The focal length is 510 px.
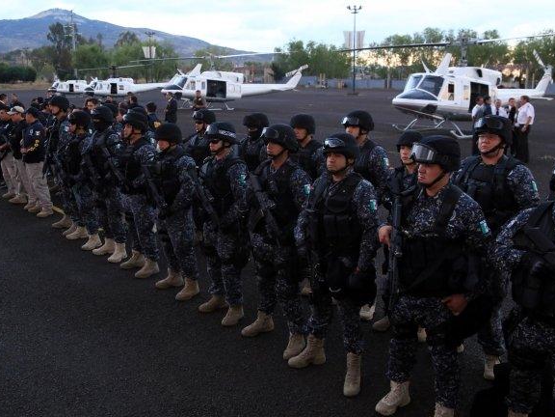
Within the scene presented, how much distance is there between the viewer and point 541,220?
328cm

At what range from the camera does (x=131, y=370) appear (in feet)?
16.3

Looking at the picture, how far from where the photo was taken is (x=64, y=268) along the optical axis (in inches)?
304

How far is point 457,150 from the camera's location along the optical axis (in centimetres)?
368

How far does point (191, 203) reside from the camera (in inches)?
244

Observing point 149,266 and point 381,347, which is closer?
point 381,347

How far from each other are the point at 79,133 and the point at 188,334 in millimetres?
4320

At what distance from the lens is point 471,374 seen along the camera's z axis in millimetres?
4776

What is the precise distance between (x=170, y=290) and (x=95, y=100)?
9082 mm

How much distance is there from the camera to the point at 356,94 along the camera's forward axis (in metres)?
65.7

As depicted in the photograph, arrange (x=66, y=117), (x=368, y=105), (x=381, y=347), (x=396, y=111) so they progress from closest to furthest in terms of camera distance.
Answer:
(x=381, y=347)
(x=66, y=117)
(x=396, y=111)
(x=368, y=105)

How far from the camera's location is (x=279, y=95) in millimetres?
65751

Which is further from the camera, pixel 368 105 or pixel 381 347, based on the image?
pixel 368 105

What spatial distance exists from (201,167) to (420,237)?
3.14m

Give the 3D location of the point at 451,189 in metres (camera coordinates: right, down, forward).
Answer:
(1.25, -0.13, 3.67)

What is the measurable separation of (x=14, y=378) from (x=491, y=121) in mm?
5028

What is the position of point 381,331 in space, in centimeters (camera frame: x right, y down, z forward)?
(114, 135, 566)

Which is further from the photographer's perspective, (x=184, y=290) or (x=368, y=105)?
(x=368, y=105)

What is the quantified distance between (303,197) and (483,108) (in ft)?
43.7

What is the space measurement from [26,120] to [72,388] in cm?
709

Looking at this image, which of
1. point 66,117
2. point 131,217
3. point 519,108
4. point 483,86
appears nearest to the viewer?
point 131,217

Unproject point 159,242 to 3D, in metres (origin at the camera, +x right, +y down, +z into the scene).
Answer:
(-2.04, 0.59, 8.93)

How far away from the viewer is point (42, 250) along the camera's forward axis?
8.56m
